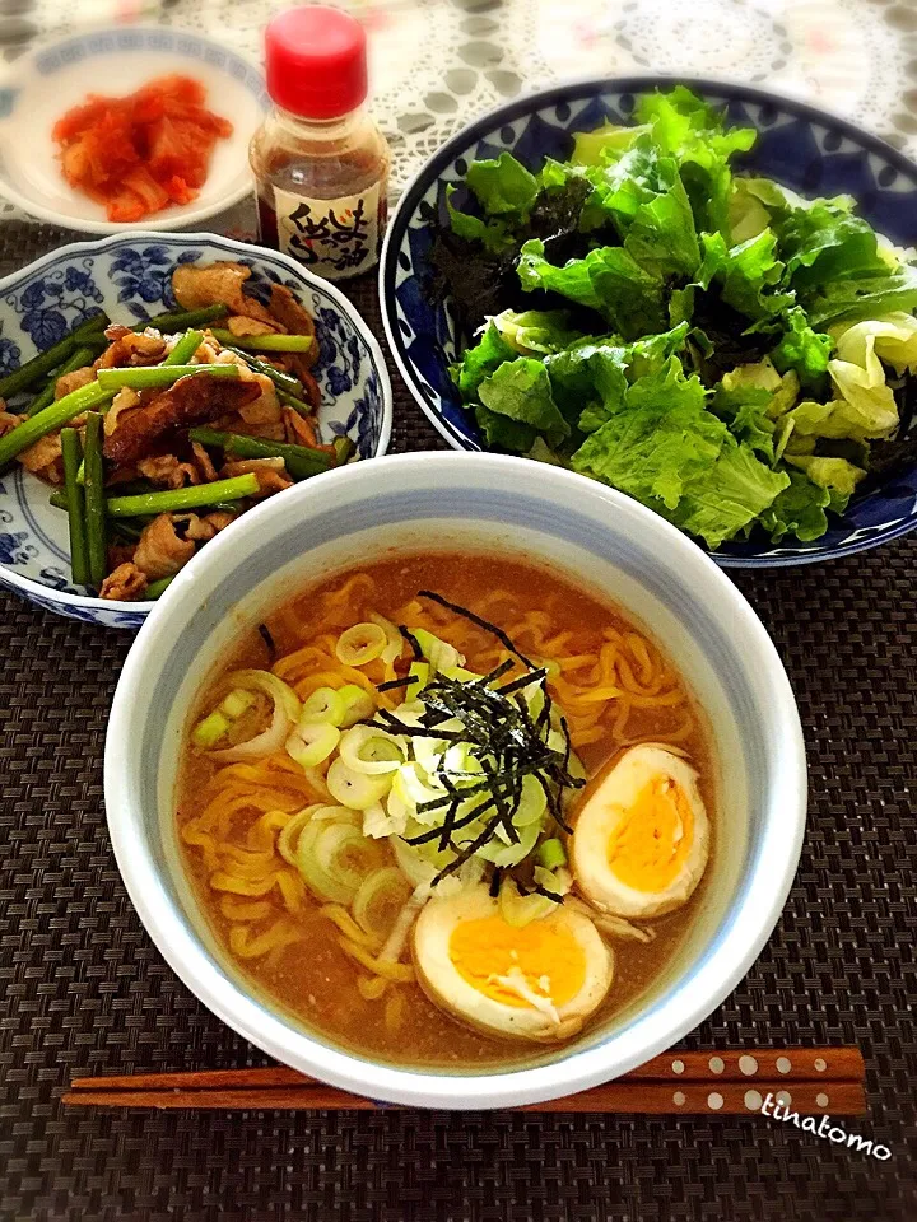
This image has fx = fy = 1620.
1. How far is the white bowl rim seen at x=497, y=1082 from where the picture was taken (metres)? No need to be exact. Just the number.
0.38
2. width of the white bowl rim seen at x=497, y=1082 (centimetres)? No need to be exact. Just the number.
17
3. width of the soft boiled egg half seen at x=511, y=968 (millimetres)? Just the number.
39
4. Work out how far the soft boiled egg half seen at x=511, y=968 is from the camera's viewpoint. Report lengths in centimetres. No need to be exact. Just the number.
44
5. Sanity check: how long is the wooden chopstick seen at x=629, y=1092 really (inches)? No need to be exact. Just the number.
9
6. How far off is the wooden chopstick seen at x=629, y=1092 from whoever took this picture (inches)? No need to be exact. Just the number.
19
